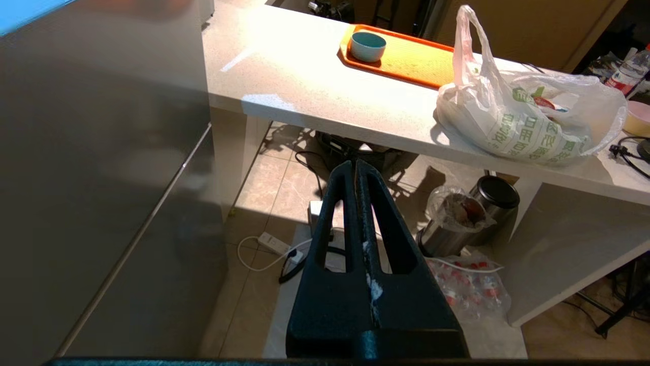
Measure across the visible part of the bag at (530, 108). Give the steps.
Real size ≈ 38.3 cm
Opposite edges: (453, 65), (602, 148)
Size in the image = √((602 − 453)² + (148 − 65)²) = 171 px
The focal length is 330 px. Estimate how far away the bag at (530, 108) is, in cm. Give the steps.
Distance = focal length × real size ÷ size in the image = 330 × 38.3 ÷ 171 = 73.9 cm
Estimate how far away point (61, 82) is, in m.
0.368
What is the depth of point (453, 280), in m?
1.415
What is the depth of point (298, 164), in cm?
191.0
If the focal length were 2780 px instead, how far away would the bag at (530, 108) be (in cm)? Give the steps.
Distance = focal length × real size ÷ size in the image = 2780 × 38.3 ÷ 171 = 622.7 cm
